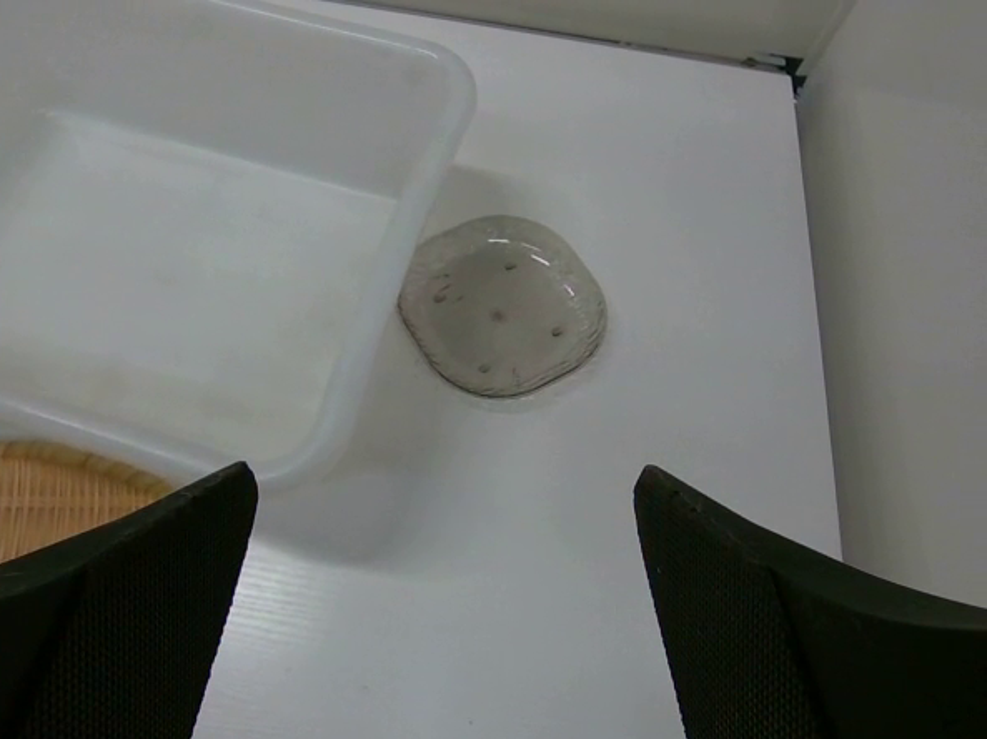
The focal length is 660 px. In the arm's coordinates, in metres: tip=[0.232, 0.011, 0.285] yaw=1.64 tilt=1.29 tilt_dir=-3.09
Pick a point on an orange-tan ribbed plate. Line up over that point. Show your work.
Orange-tan ribbed plate: pixel (0, 500)
Where the gripper would land: (435, 608)
Error right in the picture ≈ -0.272 m
Error up in the picture ≈ 0.058 m
Picture right, in the arm's axes = (cos(yaw), sin(yaw)) = (cos(1.64), sin(1.64)) = (-0.069, 0.998)
Picture up, in the arm's axes = (-sin(yaw), cos(yaw)) = (-0.998, -0.069)
Move = error right × picture right + error up × picture up = -0.272 × (-0.069, 0.998) + 0.058 × (-0.998, -0.069) = (-0.039, -0.275) m
Target = tip + move = (0.232, 0.011) + (-0.039, -0.275) = (0.193, -0.264) m
Length of the move = √((-0.039)² + (-0.275)²) = 0.278 m
Already lined up (within 0.02 m)? 0.278 ≥ 0.02, so no
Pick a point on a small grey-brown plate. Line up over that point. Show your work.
Small grey-brown plate: pixel (500, 303)
Where the gripper would land: (435, 608)
Error right in the picture ≈ 0.042 m
Error up in the picture ≈ 0.217 m
Picture right, in the arm's axes = (cos(yaw), sin(yaw)) = (cos(1.64), sin(1.64)) = (-0.069, 0.998)
Picture up, in the arm's axes = (-sin(yaw), cos(yaw)) = (-0.998, -0.069)
Move = error right × picture right + error up × picture up = 0.042 × (-0.069, 0.998) + 0.217 × (-0.998, -0.069) = (-0.219, 0.027) m
Target = tip + move = (0.232, 0.011) + (-0.219, 0.027) = (0.013, 0.038) m
Length of the move = √((-0.219)² + 0.027²) = 0.221 m
Already lined up (within 0.02 m)? 0.221 ≥ 0.02, so no
